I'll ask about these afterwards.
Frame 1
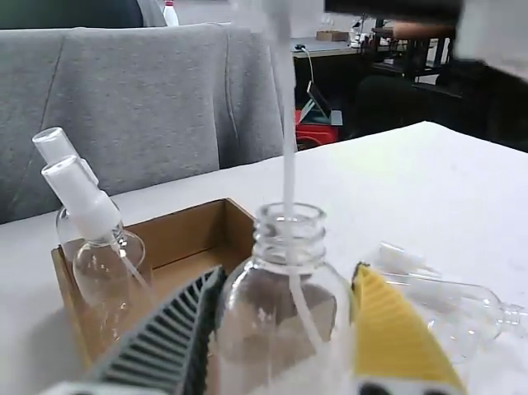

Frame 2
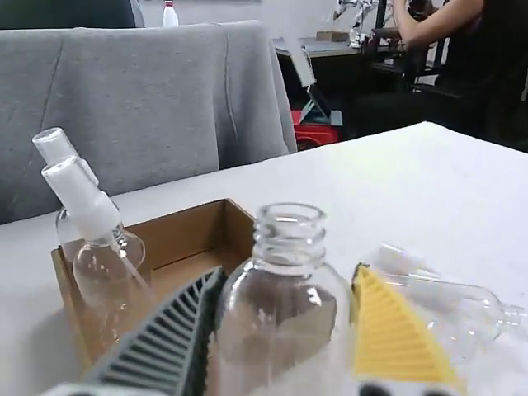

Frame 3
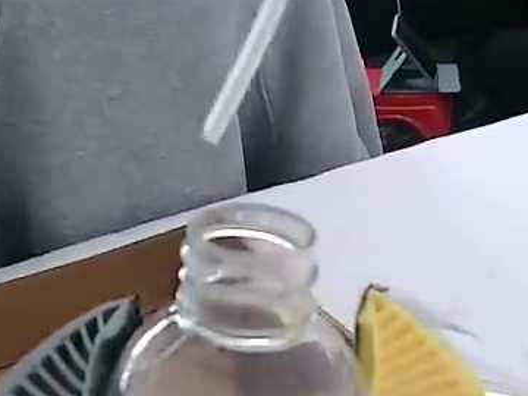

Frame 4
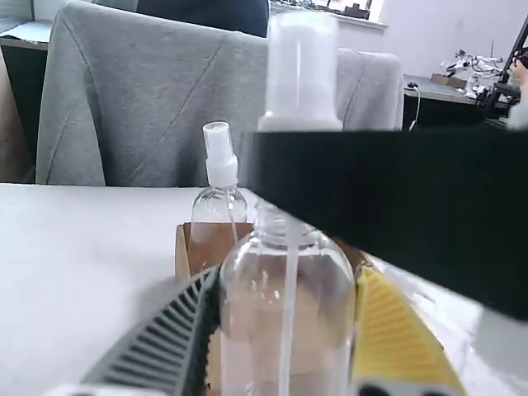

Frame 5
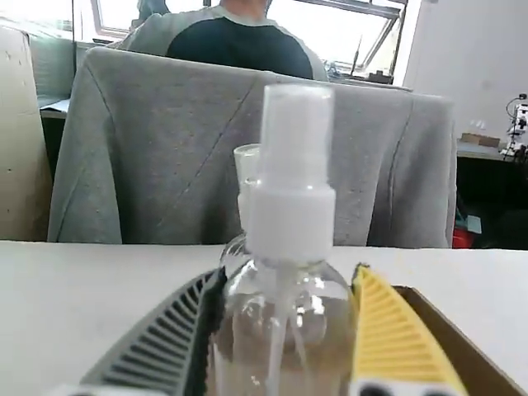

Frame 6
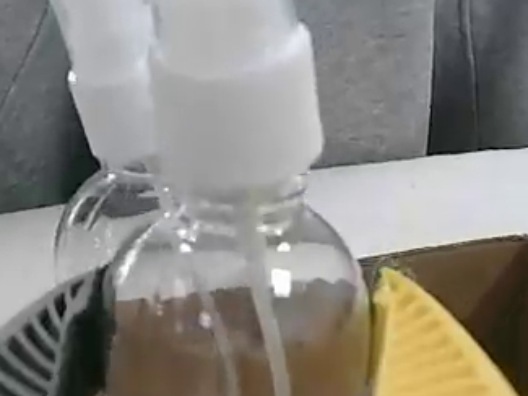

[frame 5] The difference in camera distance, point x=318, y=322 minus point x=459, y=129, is -94 inches.
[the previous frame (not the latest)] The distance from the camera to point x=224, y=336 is 4 inches.
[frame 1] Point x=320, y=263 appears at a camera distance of 4 inches.
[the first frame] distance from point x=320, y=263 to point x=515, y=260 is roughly 13 inches
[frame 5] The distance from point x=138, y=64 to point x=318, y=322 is 14 inches.
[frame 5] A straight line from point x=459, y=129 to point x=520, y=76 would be 20 inches long.
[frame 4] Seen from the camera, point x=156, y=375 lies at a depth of 3 inches.
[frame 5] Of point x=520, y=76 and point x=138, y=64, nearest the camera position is point x=138, y=64.
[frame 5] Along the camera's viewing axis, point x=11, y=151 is 43 inches out.
